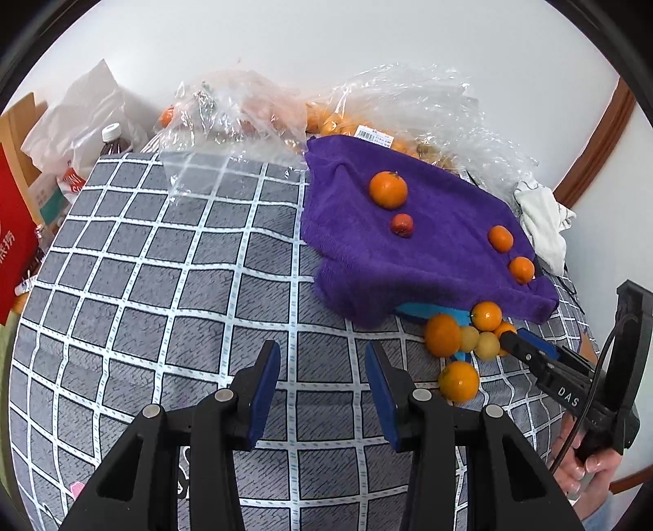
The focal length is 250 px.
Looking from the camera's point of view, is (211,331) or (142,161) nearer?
(211,331)

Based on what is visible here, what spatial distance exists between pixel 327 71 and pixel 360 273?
0.379 metres

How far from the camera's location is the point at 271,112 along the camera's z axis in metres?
0.256

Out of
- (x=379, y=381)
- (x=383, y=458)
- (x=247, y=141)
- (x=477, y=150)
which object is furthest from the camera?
(x=477, y=150)

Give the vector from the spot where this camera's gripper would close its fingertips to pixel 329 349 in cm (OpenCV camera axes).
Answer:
(0.5, 0.9, 3.4)

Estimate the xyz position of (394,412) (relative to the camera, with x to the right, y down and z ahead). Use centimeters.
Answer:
(2.2, 3.9, 6.6)

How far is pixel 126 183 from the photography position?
0.186m

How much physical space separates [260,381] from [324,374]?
0.077 m

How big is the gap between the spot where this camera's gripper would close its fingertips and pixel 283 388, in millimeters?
40

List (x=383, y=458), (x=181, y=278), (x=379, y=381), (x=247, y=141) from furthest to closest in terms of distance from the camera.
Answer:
(x=247, y=141) > (x=181, y=278) > (x=383, y=458) > (x=379, y=381)

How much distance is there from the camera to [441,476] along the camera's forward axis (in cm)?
3.9

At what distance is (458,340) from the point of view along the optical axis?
0.571 ft

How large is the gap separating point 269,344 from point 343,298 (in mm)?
79

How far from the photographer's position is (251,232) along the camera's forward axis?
0.196m

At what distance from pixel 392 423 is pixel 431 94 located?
48.6cm

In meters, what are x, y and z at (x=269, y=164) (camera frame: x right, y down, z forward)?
(-0.059, -0.130, 0.250)

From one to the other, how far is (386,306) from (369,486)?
0.422 ft

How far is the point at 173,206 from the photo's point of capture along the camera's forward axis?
0.637 ft

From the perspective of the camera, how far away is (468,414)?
6.2 cm

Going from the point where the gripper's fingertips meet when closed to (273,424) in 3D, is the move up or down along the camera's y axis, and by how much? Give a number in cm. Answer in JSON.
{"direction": "down", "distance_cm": 4.9}

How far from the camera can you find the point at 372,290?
0.166 meters

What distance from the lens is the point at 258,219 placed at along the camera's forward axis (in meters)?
0.206

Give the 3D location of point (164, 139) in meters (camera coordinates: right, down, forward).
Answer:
(-0.166, -0.151, 0.192)

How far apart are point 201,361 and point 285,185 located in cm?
18.7

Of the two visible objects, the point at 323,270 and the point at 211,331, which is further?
the point at 323,270

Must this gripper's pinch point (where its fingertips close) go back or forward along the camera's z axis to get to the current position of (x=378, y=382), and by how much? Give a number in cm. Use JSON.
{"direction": "back", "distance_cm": 4.6}
